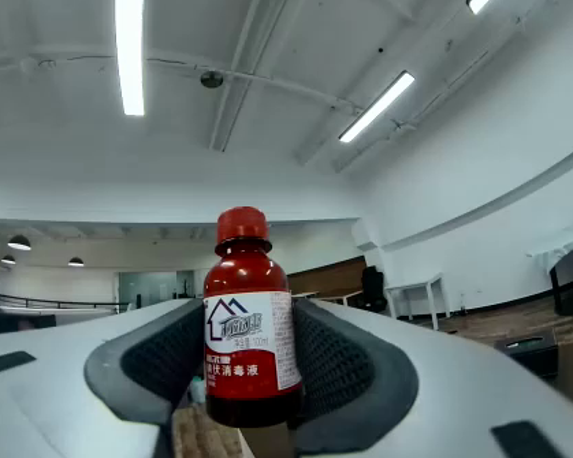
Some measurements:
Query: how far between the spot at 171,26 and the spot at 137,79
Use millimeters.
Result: Close to 980 millimeters.
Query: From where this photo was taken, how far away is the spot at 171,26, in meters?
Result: The camera is 1.451 meters from the spot at 171,26.
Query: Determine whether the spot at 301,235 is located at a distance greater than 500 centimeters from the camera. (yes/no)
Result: yes
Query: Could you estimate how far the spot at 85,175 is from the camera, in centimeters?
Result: The depth is 223.1 centimeters.
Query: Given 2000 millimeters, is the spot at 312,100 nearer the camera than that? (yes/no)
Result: no
